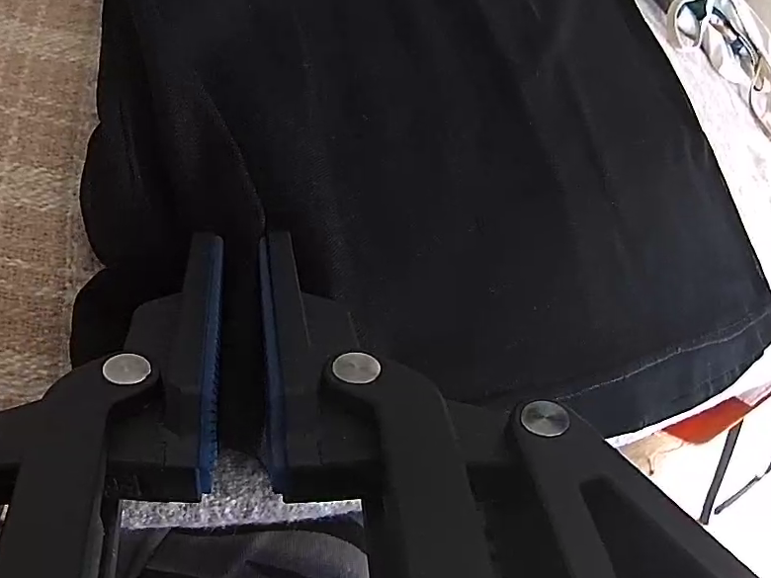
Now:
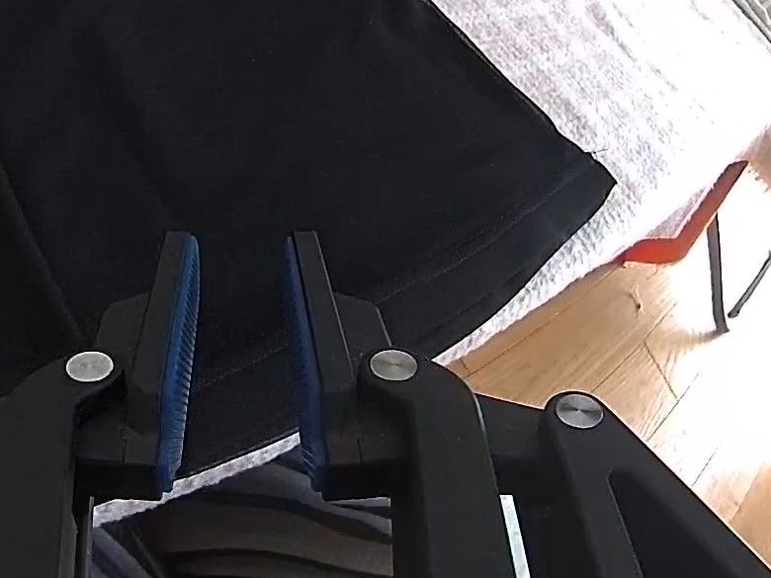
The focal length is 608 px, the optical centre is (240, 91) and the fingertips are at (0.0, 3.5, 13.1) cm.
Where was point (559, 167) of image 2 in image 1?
[758, 304]
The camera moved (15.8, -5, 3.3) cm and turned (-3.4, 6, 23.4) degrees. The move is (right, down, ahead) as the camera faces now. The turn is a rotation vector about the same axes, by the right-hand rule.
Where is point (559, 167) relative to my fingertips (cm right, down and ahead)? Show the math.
In image 1: (758, 304)
Lens distortion: too large to triangulate
Estimated depth ≈ 24.2 cm
Right of the camera ≈ 14.2 cm
Down from the camera ≈ 3.4 cm
From the fingertips = (right, down, depth) - fingertips = (14.2, 3.4, 24.2) - (0.0, 3.5, 13.1) = (14.2, -0.1, 11.1) cm
Would closing now pinch that exact spot? no
